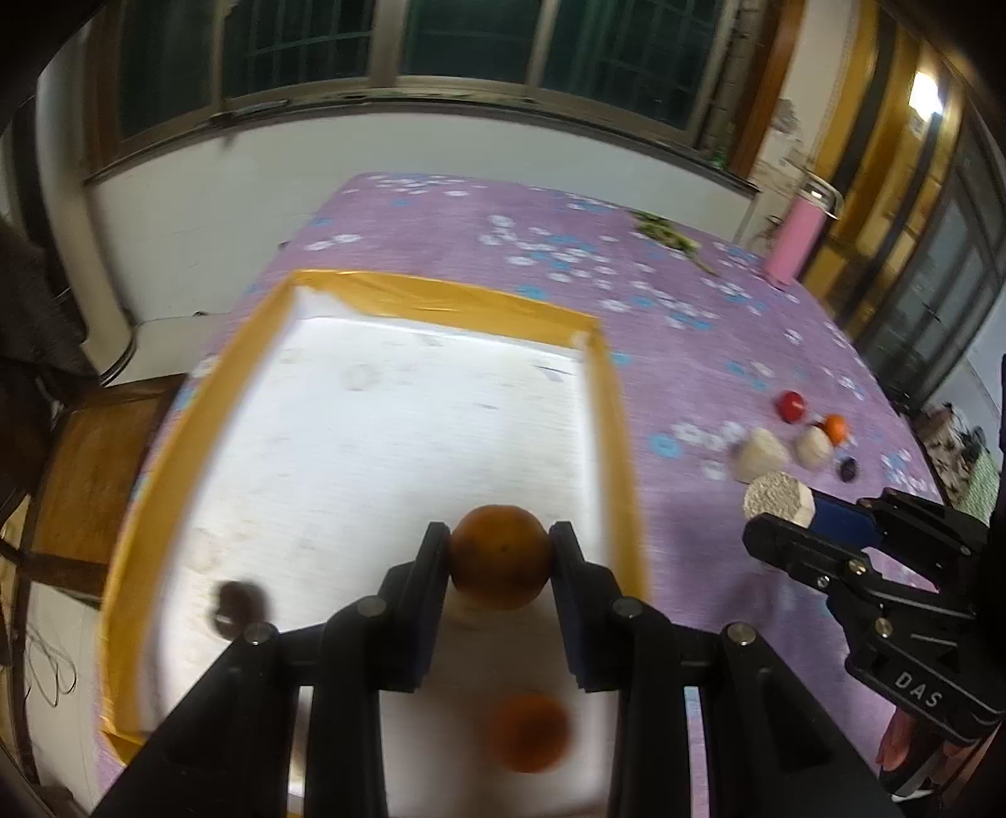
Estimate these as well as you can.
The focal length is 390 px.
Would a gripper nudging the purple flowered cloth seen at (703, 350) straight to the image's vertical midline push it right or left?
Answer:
Left.
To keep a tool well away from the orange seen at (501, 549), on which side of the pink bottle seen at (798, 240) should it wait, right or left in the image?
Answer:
Right.
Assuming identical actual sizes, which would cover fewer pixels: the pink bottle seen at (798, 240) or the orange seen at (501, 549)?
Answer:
The pink bottle.
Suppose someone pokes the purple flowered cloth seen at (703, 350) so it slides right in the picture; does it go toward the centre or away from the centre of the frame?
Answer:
Away from the centre.
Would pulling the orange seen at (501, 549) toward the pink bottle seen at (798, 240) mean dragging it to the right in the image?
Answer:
Yes.
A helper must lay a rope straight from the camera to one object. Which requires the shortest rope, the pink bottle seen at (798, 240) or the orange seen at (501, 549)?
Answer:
The orange.
